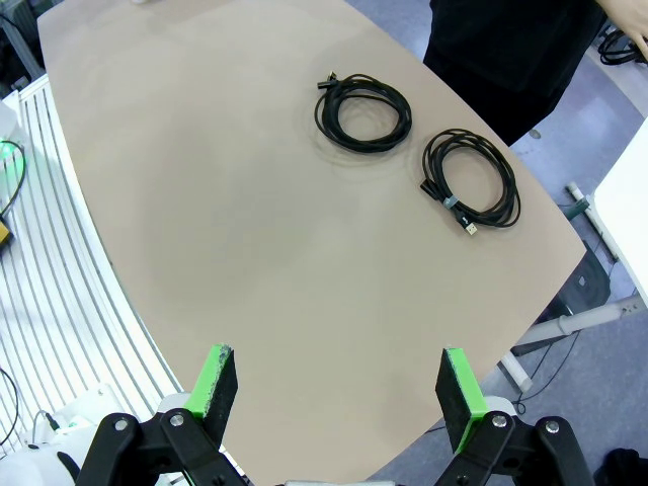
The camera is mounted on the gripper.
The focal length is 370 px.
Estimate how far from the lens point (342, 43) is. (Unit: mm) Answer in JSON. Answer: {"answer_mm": 583}
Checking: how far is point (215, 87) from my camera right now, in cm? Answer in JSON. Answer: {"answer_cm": 52.3}
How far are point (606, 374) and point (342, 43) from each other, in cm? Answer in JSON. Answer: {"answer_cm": 183.6}
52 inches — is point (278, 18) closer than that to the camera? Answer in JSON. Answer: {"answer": true}
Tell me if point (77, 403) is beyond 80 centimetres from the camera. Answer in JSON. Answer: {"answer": false}
